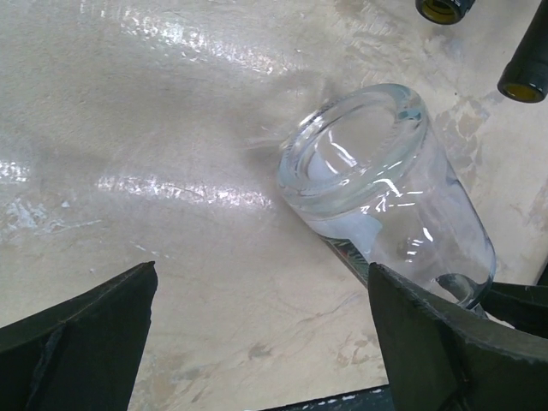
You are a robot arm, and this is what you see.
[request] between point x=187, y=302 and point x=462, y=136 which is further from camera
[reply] point x=462, y=136
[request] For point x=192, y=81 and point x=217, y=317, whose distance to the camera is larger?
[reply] point x=217, y=317
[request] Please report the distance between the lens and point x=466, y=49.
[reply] 284mm
